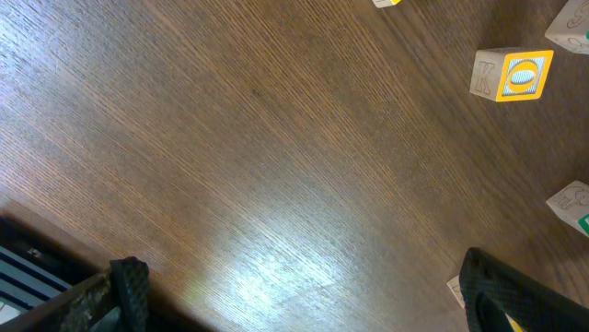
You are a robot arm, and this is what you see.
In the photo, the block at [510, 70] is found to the right of the gripper.
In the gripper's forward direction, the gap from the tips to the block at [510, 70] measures 12.4 cm.
